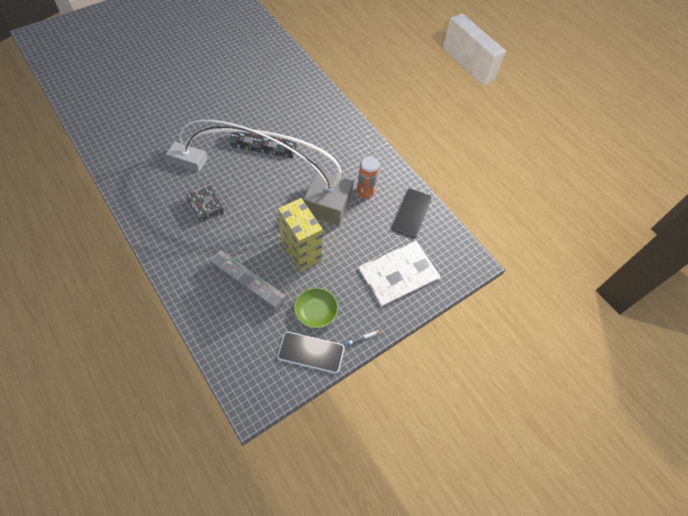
Measure how far the can located at column 367, row 177 and point column 446, row 157 are from each other. No need to be exact. Point column 446, row 157 lies at a distance from the can located at column 367, row 177 of about 5 feet.
Looking at this photo, what's the depth of point column 411, row 251? No need to be exact. From the viewpoint of this photo, point column 411, row 251 is 5 feet away.
Quick one: depth of the bowl located at column 316, row 307? No need to be exact. Measured from the camera, the bowl located at column 316, row 307 is 4 feet away.
Can you tell how far the phone located at column 411, row 212 is from the camera? No need to be exact. The phone located at column 411, row 212 sits 5 feet from the camera.
please estimate depth for the can located at column 367, row 177
No need to be exact. In camera coordinates, the can located at column 367, row 177 has a depth of 5 feet.
